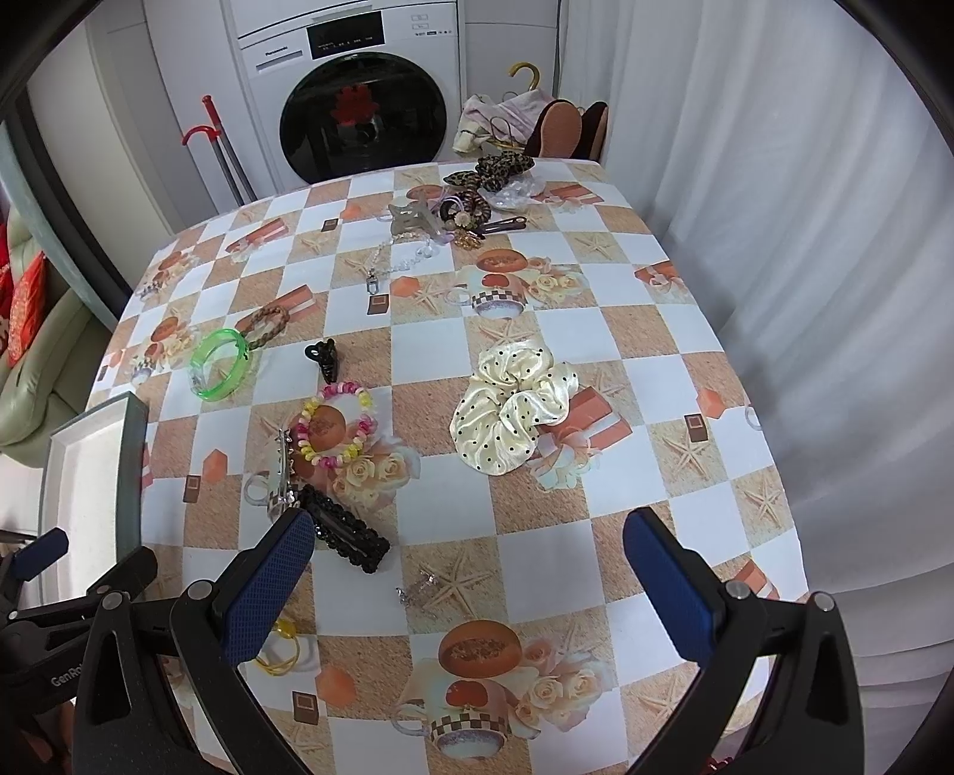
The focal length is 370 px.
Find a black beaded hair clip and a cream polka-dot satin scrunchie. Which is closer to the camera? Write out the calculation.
Black beaded hair clip: pixel (346, 534), depth ≈ 23.0 cm
Cream polka-dot satin scrunchie: pixel (518, 388), depth ≈ 25.6 cm
Compare the depths: 23.0 < 25.6
Closer to the camera: black beaded hair clip
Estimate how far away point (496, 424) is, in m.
0.251
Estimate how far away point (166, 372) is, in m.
0.313
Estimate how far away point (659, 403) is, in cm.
28.0
